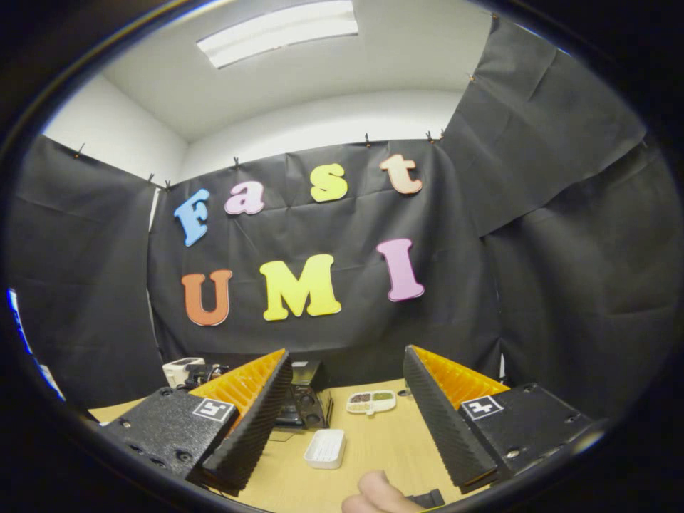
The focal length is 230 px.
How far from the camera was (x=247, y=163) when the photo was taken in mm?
1179

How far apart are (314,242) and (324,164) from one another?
53.4 centimetres

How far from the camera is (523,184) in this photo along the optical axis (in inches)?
23.55

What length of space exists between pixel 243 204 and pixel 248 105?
141.5 centimetres

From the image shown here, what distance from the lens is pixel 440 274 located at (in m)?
0.995

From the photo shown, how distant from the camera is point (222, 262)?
1.027 meters

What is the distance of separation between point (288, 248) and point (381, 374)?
79.9cm

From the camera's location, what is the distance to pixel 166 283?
89.4cm

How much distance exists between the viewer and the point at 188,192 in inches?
41.30

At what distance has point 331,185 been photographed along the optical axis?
116.6 centimetres

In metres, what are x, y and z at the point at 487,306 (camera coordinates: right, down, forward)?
(0.690, 0.262, 0.898)

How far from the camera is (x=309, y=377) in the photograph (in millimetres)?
531

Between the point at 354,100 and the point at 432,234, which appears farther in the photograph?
the point at 354,100

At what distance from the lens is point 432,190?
1085 millimetres

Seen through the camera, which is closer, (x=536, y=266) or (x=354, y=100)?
(x=536, y=266)

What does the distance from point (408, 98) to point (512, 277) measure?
6.408 ft

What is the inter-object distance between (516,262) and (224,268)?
4.324ft

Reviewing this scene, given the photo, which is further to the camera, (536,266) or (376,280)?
(376,280)

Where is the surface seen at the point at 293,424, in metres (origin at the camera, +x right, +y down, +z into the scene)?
(-0.136, 0.522, 0.454)

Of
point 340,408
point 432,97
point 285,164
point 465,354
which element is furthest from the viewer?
point 432,97

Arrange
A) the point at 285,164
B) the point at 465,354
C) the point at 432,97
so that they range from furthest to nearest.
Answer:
the point at 432,97
the point at 285,164
the point at 465,354

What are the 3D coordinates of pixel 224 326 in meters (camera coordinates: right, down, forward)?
(-0.562, 0.377, 0.940)

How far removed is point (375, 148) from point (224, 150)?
1.303 meters
